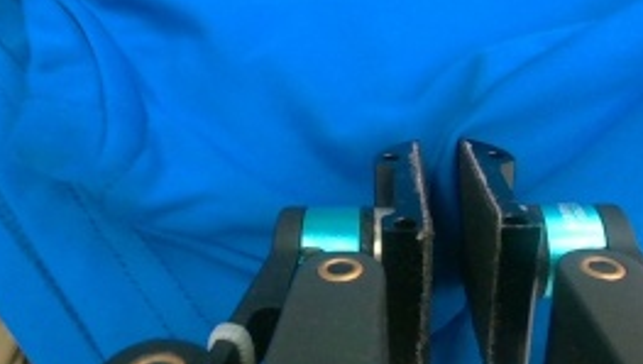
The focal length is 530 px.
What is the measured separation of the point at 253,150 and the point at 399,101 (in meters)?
0.05

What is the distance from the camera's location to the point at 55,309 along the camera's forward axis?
6.04 inches

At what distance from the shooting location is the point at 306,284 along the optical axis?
70 mm

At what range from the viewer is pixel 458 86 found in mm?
146

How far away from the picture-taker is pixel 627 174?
132mm

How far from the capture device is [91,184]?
15.2cm

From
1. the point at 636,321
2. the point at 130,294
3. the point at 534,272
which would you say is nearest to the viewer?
the point at 636,321

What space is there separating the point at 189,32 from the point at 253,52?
2.1cm

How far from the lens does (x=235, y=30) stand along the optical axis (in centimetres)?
16.7

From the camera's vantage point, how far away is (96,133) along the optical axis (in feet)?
0.51

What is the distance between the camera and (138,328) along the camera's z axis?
14.9 centimetres

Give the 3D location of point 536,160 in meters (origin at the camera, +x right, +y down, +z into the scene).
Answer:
(0.058, -0.006, 0.137)

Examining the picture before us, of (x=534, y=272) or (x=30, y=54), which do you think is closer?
(x=534, y=272)

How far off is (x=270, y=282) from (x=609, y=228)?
54 millimetres

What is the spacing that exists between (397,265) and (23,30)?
0.15 m

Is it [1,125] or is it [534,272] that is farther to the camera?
[1,125]

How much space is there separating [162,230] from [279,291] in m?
0.09

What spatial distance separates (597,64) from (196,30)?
117 mm

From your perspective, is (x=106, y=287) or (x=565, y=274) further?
(x=106, y=287)

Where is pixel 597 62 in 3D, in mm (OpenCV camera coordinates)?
(72, -32, 132)

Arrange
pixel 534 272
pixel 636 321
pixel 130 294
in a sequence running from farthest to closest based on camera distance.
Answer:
pixel 130 294 > pixel 534 272 > pixel 636 321

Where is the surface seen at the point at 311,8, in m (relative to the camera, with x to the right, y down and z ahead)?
(-0.003, -0.053, 0.166)

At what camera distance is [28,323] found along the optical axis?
153 millimetres
